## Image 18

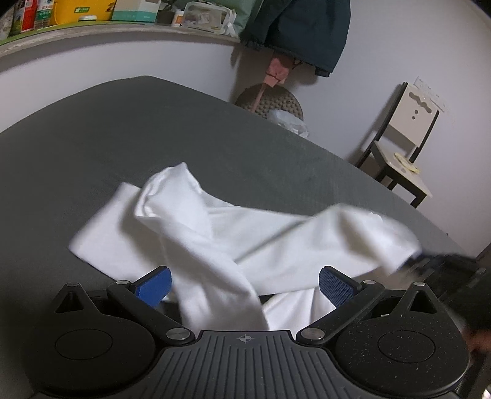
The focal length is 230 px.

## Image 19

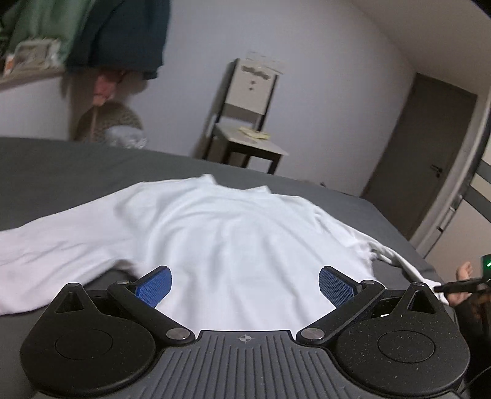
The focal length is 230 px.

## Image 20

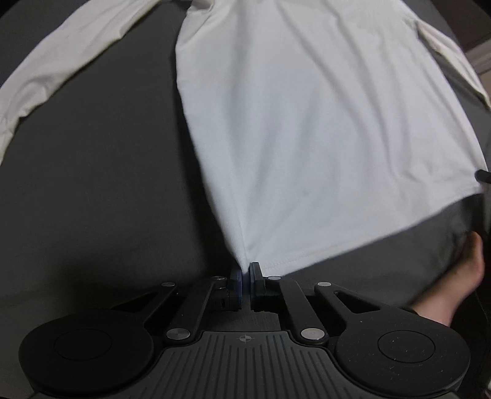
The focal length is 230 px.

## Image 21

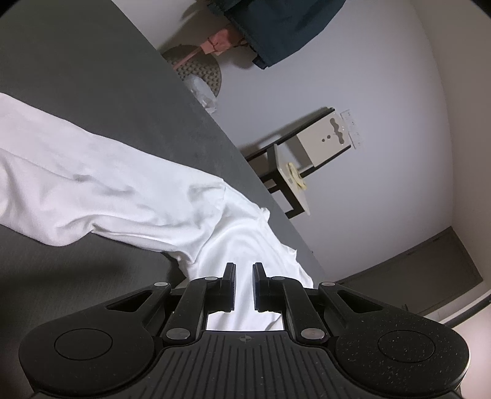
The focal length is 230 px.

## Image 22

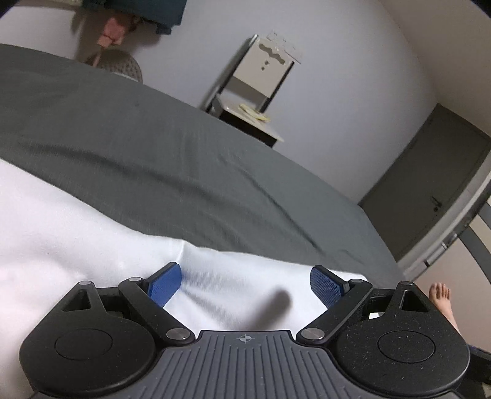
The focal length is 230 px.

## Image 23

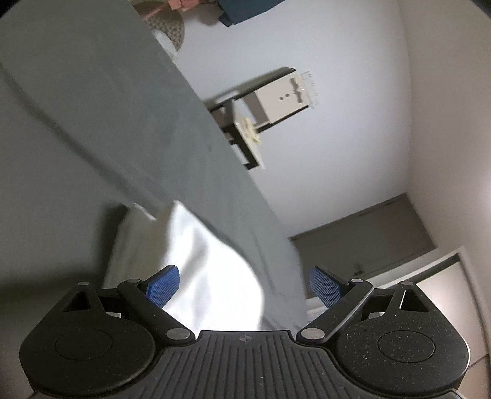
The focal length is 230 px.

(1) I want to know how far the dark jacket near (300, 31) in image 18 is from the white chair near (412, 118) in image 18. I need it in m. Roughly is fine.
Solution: 0.95
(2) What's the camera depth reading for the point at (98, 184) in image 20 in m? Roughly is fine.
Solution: 0.18
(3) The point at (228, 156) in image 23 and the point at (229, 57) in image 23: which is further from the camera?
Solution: point at (229, 57) in image 23
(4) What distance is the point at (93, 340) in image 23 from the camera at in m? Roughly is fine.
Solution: 0.05
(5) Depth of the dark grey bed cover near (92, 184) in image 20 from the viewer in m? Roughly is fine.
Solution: 0.18
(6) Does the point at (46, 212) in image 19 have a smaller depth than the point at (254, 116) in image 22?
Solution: Yes.
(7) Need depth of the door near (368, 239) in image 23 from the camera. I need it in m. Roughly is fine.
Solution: 2.48
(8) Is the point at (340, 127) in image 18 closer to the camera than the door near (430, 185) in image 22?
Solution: Yes.
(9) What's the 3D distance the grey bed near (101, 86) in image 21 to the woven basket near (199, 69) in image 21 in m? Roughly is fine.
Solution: 1.31
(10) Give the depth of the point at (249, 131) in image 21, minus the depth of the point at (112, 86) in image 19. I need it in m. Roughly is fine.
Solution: 0.64
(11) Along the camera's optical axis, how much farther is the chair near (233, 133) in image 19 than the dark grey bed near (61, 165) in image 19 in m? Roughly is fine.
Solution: 1.04
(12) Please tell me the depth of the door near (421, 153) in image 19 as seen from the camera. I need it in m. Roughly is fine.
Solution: 1.98
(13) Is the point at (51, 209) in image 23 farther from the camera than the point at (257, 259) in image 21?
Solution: No.
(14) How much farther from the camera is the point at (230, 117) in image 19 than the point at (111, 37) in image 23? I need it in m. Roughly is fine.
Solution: 1.40
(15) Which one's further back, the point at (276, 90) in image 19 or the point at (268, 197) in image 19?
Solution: point at (276, 90) in image 19
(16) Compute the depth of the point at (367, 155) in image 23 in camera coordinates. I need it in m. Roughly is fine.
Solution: 2.02
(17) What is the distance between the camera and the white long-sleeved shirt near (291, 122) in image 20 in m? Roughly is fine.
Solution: 0.18
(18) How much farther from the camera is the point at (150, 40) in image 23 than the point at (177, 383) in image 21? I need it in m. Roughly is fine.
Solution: 0.22
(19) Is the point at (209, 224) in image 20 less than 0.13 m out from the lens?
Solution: No.
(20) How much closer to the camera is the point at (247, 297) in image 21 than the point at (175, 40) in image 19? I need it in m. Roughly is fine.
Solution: 0.86
